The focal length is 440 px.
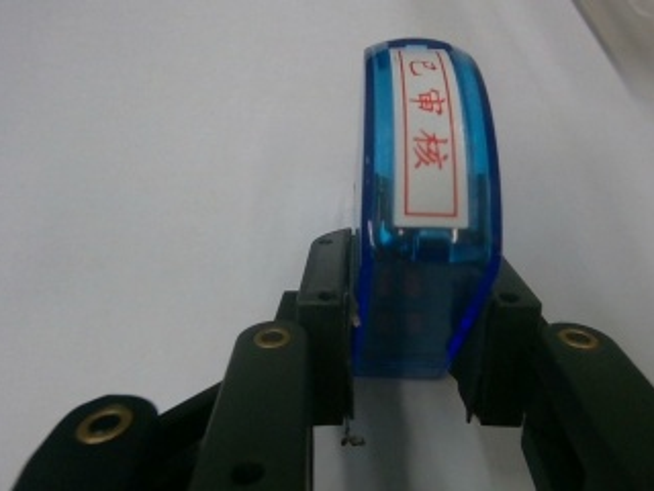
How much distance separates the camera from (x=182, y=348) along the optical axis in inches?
4.42

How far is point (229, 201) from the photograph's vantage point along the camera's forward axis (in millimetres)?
133

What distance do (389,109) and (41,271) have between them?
10.5 centimetres

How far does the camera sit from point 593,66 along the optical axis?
15.7cm

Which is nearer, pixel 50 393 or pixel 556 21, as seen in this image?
pixel 50 393

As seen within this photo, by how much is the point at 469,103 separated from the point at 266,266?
69mm

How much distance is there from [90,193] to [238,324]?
0.063 m

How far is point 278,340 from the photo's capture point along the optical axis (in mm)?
72

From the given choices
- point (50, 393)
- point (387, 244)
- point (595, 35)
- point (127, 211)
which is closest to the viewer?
point (387, 244)

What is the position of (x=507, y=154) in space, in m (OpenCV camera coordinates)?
(0.058, -0.029, 0.139)

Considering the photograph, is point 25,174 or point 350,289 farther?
point 25,174

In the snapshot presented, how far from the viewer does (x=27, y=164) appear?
14.2 cm

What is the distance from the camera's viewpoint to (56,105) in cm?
15.3

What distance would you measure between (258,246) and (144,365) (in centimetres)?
4.1

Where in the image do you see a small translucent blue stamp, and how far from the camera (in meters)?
(424, 205), 0.069 meters

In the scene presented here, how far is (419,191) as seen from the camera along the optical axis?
70mm

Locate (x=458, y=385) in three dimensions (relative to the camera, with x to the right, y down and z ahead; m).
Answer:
(0.028, 0.030, 0.093)

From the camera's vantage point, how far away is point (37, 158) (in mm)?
143
